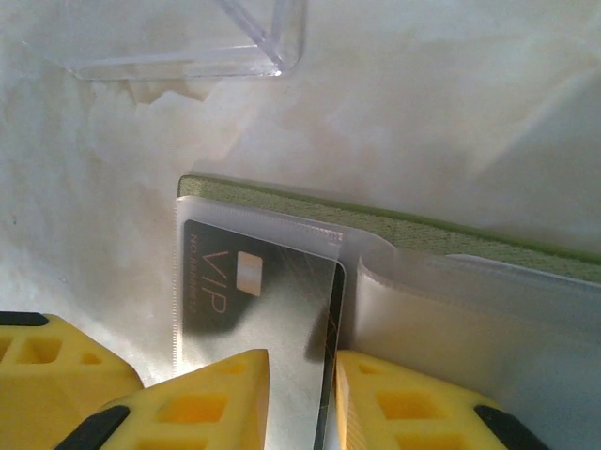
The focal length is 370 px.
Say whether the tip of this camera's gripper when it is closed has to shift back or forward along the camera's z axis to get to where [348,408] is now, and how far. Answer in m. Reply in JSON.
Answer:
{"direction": "back", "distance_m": 0.020}

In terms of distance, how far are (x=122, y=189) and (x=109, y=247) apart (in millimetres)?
29

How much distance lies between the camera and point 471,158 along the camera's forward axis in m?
0.074

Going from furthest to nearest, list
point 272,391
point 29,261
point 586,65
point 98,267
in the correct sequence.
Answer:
point 29,261 > point 98,267 > point 272,391 > point 586,65

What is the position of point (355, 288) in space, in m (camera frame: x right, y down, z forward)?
(0.013, 0.015, 0.091)

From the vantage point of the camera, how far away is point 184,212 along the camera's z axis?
120 mm

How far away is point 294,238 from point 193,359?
0.064 m

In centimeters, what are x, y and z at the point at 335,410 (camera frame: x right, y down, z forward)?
(0.9, 4.8, 9.7)

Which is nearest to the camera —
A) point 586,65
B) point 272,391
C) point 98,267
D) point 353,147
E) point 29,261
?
point 586,65

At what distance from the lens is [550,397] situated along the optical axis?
0.073m

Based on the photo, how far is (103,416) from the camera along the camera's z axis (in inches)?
2.39

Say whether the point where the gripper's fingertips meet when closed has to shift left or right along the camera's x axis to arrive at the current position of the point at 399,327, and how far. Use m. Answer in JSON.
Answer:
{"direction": "right", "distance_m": 0.023}

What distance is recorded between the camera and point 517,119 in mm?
68

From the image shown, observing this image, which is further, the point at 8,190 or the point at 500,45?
the point at 8,190

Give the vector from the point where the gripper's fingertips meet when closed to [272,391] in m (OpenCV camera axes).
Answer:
(-0.009, 0.013, 0.015)

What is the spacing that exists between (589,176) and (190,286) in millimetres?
109

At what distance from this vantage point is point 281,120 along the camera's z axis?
3.84 inches

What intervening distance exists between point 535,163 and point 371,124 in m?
0.034

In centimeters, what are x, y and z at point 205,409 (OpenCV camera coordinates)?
(-1.9, 3.5, 7.2)

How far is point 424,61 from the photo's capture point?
2.98 inches

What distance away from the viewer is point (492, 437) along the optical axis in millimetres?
55

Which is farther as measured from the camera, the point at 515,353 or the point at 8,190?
the point at 8,190

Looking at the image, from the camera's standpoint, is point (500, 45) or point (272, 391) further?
point (272, 391)

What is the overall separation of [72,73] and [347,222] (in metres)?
0.136

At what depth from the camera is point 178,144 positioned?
12.2cm

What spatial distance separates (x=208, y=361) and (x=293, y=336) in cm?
3.9

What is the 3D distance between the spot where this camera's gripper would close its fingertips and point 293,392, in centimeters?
1.6
